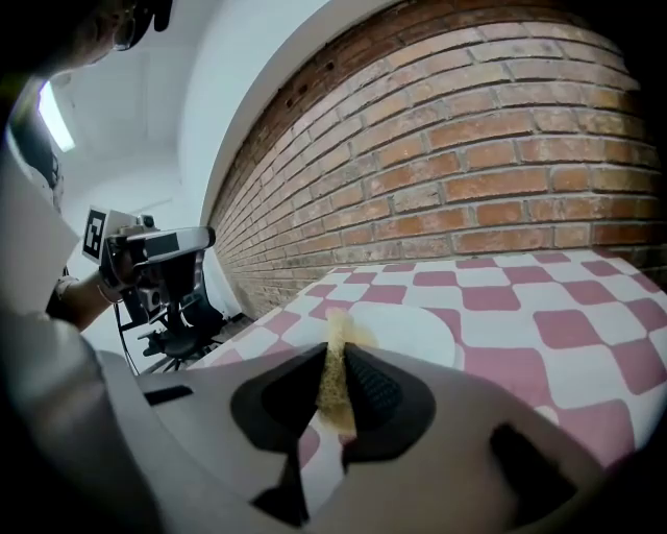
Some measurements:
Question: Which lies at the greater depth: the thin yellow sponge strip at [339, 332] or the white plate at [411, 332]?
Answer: white plate

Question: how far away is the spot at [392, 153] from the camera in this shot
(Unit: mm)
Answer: 312

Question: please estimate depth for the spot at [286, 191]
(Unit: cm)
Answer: 58.2

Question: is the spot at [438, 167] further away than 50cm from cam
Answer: No.

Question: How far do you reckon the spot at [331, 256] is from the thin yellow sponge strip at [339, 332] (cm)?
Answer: 47.3

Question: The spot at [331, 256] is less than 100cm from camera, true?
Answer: Yes.

